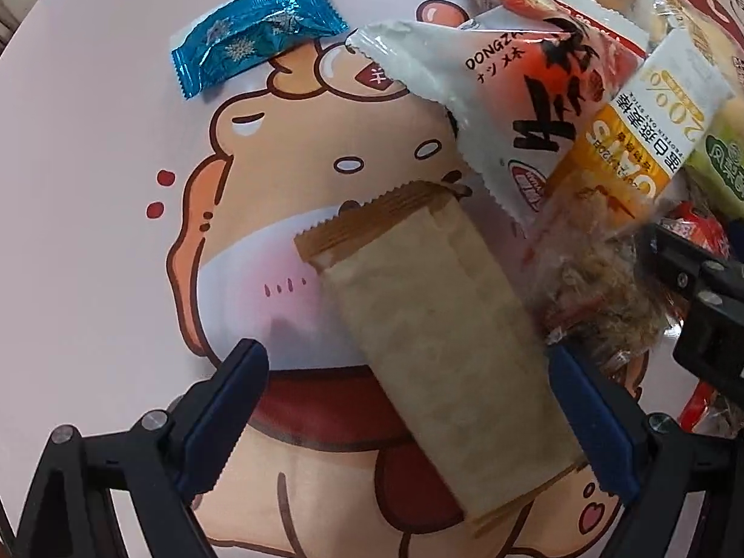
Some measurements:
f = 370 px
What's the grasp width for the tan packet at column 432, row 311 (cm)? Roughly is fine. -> 5 centimetres.
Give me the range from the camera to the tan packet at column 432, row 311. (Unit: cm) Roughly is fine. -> 12 centimetres.
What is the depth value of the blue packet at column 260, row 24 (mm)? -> 128 millimetres.
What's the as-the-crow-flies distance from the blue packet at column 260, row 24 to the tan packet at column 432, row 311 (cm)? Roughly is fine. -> 13 centimetres.
